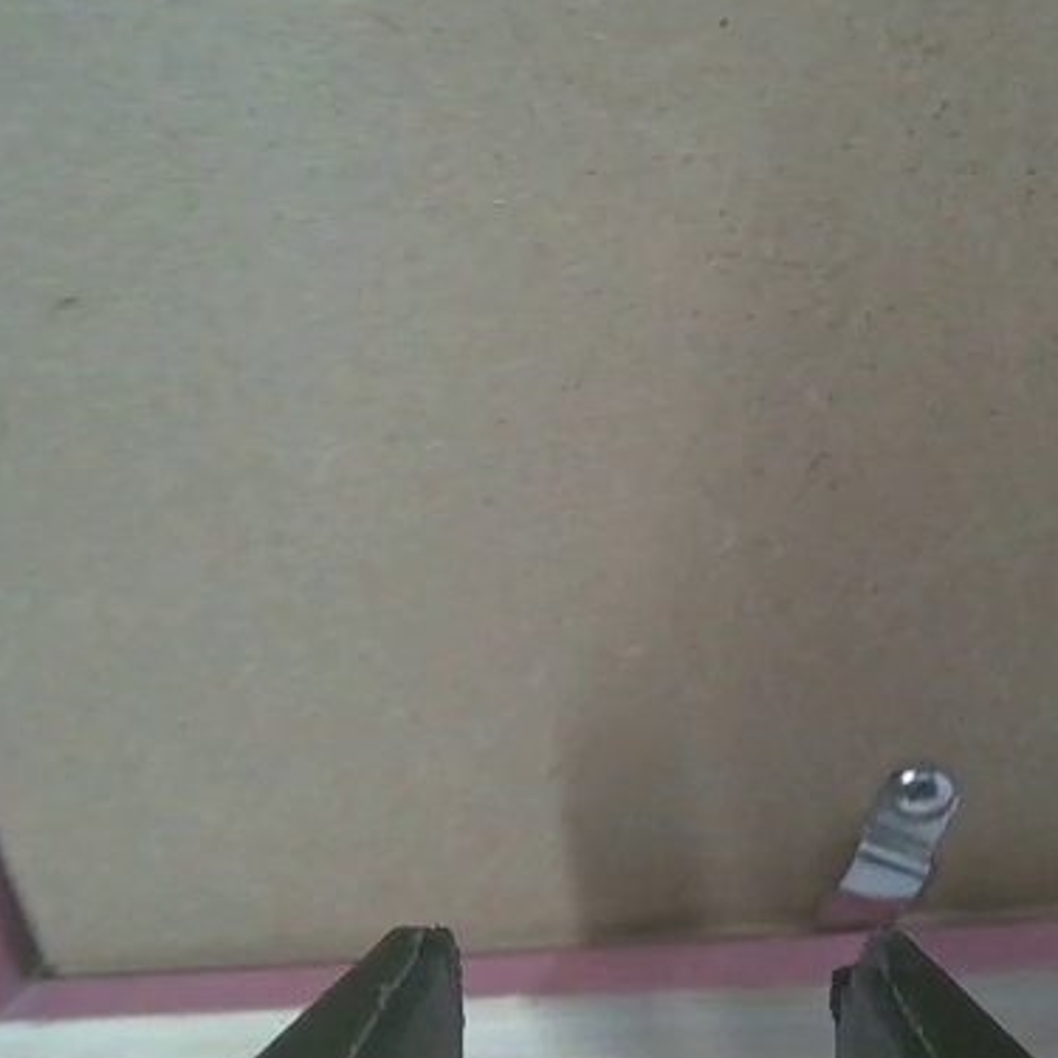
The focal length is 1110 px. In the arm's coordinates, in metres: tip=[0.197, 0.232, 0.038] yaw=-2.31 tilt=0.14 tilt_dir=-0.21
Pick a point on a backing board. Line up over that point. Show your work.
Backing board: at (653, 351)
Spot straight below the gripper: (668, 836)
Offset right in the picture ≈ -0.001 m
Offset up in the picture ≈ 0.050 m
Picture right, in the arm's axes = (cos(yaw), sin(yaw)) = (cos(-2.31), sin(-2.31)) = (-0.674, -0.739)
Picture up, in the arm's axes = (-sin(yaw), cos(yaw)) = (0.739, -0.674)
Move = offset right × picture right + offset up × picture up = -0.001 × (-0.674, -0.739) + 0.050 × (0.739, -0.674) = (0.038, -0.033) m
New position = tip + move = (0.197, 0.232) + (0.038, -0.033) = (0.235, 0.199) m
Length of the move = √(0.038² + (-0.033)²) = 0.050 m
Lined up to begin with (within 0.02 m)? 0.050 ≥ 0.02, so no
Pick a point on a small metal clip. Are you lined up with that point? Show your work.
Small metal clip: at (904, 836)
Spot straight below the gripper: (668, 836)
Offset right in the picture ≈ 0.024 m
Offset up in the picture ≈ 0.003 m
Picture right, in the arm's axes = (cos(yaw), sin(yaw)) = (cos(-2.31), sin(-2.31)) = (-0.674, -0.739)
Picture up, in the arm's axes = (-sin(yaw), cos(yaw)) = (0.739, -0.674)
Move = offset right × picture right + offset up × picture up = 0.024 × (-0.674, -0.739) + 0.003 × (0.739, -0.674) = (-0.014, -0.020) m
New position = tip + move = (0.197, 0.232) + (-0.014, -0.020) = (0.183, 0.212) m
Length of the move = √((-0.014)² + (-0.020)²) = 0.024 m
Lined up (within 0.02 m)? 0.024 ≥ 0.02, so no
